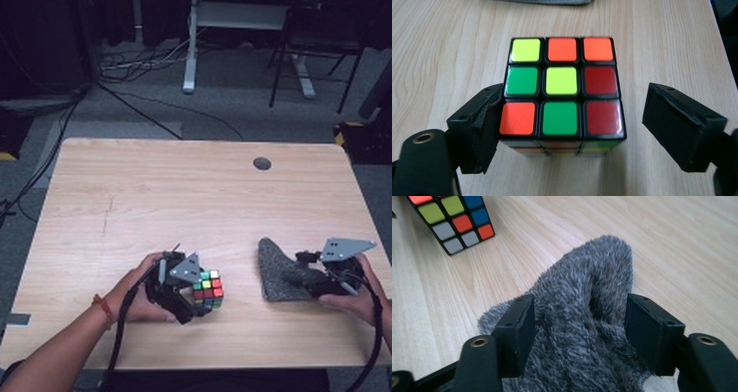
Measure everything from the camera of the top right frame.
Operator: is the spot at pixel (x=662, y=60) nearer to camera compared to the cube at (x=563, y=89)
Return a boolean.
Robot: false
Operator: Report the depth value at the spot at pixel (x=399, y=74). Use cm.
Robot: 15.7 cm
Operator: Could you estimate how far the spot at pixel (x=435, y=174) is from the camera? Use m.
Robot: 0.045 m
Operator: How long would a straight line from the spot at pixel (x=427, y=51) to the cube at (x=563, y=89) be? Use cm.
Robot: 16.3 cm
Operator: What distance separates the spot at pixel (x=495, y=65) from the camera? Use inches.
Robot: 6.2 in
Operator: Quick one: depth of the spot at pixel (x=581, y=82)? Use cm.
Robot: 8.0 cm
